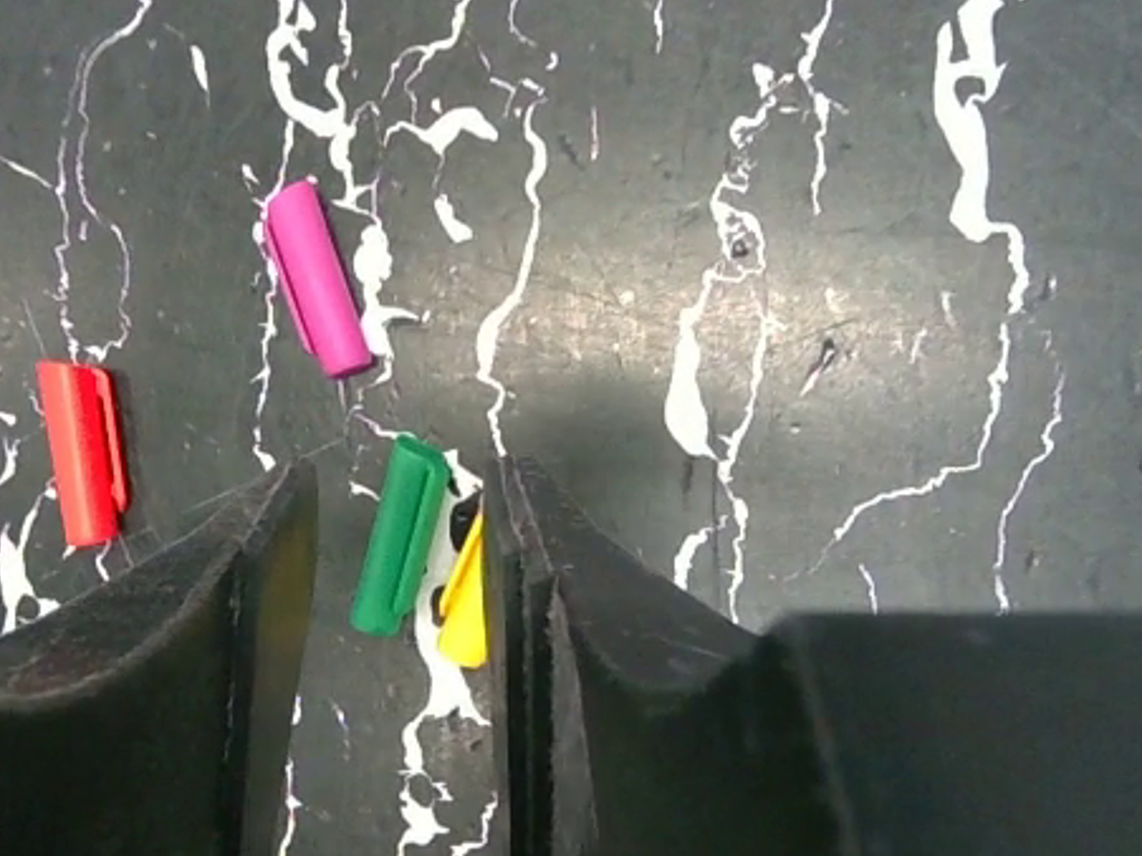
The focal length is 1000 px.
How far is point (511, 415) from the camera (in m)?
0.216
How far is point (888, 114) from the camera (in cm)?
20.8
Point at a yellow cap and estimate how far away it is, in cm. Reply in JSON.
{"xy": [463, 642], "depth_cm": 21.2}
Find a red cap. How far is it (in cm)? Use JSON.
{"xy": [77, 392], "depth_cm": 21.9}
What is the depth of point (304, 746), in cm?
22.0
